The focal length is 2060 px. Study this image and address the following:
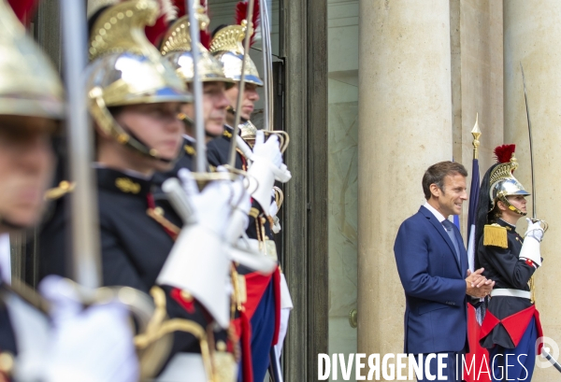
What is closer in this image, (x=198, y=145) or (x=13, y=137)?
(x=13, y=137)

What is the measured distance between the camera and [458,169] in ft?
39.7

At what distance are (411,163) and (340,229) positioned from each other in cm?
384

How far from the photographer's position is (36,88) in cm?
376

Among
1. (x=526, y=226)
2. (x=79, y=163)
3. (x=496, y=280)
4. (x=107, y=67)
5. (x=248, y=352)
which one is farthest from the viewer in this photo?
(x=526, y=226)

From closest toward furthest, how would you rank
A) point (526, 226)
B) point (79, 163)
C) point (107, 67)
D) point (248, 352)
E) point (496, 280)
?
point (79, 163) → point (107, 67) → point (248, 352) → point (496, 280) → point (526, 226)

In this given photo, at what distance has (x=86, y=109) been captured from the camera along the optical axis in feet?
16.2

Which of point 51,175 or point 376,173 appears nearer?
point 51,175

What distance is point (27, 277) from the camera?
11.0 metres

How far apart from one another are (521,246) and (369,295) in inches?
66.1

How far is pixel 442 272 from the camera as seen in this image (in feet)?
37.7

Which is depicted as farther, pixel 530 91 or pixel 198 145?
pixel 530 91

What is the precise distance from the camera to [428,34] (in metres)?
15.8

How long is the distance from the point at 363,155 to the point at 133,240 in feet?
36.1

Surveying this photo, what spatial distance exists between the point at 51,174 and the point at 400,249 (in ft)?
20.9

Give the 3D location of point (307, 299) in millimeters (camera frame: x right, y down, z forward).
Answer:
(222, 902, 17149)

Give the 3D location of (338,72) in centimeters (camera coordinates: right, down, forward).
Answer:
(54, -109, 1896)

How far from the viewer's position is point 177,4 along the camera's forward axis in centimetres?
750

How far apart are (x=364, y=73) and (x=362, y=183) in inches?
34.0

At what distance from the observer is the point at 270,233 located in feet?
28.3

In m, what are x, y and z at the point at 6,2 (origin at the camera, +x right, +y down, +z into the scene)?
(-0.63, -0.43, 4.75)

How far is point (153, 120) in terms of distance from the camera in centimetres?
512

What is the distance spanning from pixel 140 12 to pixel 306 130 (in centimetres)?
1178
